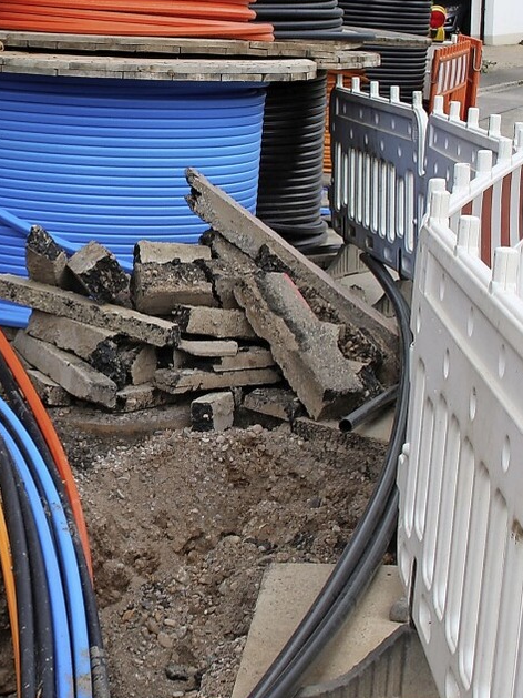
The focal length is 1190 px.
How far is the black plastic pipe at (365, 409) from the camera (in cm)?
560.2
